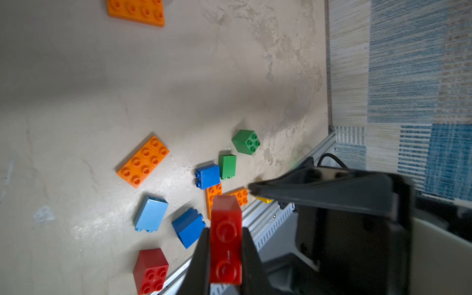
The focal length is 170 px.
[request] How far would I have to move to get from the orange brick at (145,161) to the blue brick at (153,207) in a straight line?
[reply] about 6.0cm
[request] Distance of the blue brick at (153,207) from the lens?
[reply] about 22.5cm
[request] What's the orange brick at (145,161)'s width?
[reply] about 3.0cm
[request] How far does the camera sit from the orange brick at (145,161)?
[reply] about 22.0cm
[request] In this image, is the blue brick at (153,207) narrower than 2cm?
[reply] no
